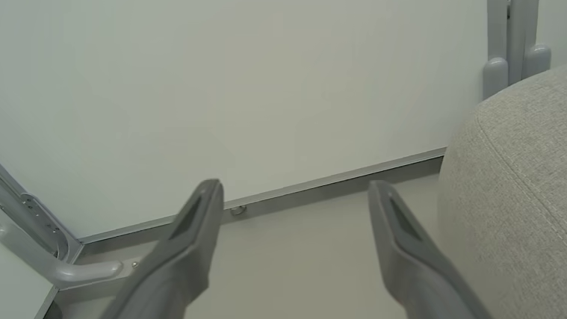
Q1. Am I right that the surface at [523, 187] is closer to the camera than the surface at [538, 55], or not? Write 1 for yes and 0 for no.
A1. 1

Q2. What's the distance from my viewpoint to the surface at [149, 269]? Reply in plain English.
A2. Along the camera's viewing axis, the surface at [149, 269] is 7.7 cm out.

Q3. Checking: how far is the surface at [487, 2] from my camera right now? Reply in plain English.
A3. The camera sees the surface at [487, 2] at a depth of 55.2 cm.

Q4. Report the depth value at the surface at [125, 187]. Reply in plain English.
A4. The distance between the lens and the surface at [125, 187] is 77.2 cm.

